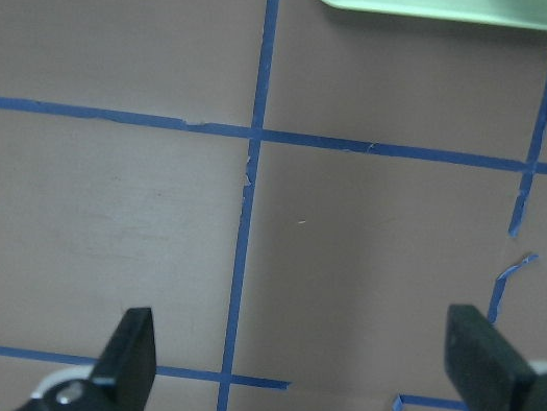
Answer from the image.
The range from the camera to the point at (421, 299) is 45 centimetres.
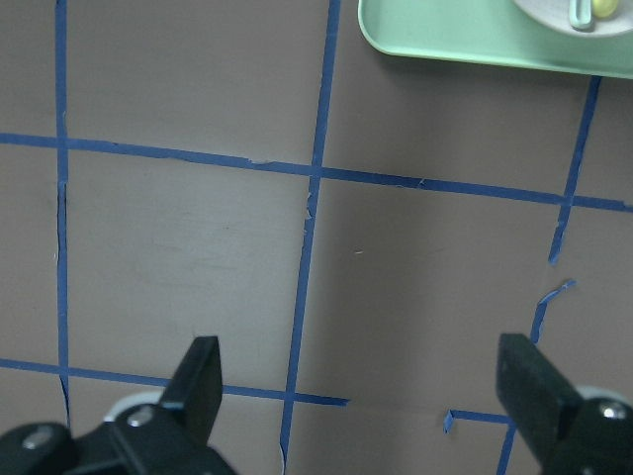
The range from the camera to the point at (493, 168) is 43 centimetres.
